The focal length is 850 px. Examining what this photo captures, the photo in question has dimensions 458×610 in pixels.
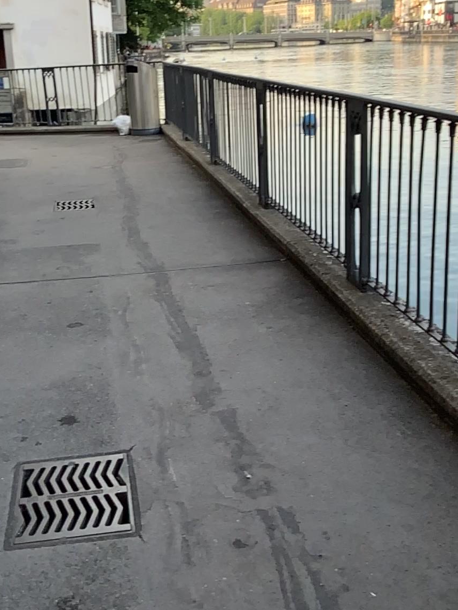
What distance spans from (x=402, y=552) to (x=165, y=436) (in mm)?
1090

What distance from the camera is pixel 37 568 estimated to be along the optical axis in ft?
8.19

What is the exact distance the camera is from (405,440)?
3.19m

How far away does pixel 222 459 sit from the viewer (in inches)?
121

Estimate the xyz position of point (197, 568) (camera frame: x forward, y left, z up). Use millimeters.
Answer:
(2471, 90, -754)

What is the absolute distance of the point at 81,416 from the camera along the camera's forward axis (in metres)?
3.46

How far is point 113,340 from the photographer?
14.0 feet

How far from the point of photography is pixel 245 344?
13.7 ft

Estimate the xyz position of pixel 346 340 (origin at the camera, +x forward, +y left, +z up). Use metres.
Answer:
(4.26, -0.58, -0.17)

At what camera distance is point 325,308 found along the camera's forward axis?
476 centimetres

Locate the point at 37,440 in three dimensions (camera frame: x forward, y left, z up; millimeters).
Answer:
(3275, 735, -520)

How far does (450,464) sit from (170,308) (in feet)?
6.85

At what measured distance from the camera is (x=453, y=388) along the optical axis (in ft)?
10.6

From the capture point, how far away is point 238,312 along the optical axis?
4626 mm
